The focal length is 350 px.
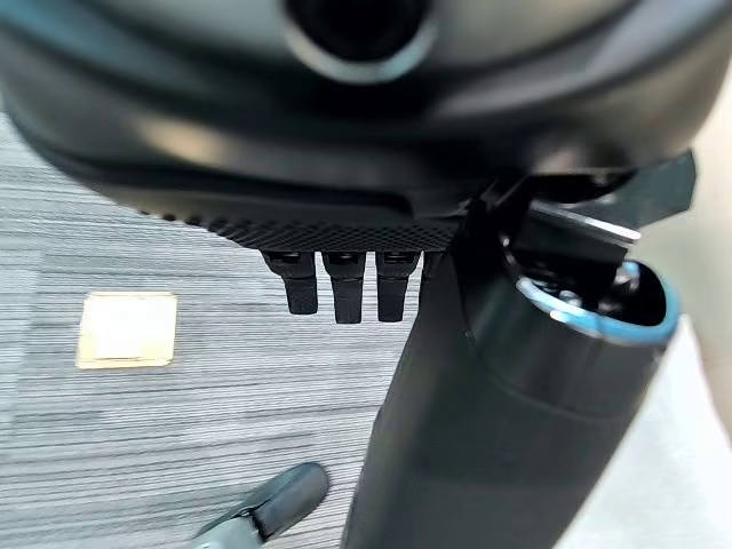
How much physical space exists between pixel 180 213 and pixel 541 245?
0.071 m

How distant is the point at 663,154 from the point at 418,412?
68mm

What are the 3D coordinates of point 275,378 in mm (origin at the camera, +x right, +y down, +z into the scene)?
(-182, 153, 587)

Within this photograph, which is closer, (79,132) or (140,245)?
(79,132)

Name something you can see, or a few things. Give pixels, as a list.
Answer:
- small tan square (126,329)

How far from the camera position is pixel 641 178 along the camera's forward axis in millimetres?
60

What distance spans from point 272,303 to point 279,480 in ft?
0.912

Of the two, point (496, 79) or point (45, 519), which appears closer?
point (496, 79)

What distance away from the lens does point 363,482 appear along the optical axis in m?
0.108

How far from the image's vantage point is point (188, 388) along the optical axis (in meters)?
0.552

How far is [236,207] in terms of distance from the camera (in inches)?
2.59

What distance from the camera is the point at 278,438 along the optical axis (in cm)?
57.1

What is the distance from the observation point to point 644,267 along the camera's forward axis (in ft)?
0.219

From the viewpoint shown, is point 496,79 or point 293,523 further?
point 293,523

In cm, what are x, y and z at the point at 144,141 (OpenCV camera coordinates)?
(-3.5, -2.1, 5.0)

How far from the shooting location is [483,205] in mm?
70

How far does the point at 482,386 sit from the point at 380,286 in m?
0.087

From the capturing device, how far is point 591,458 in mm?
69
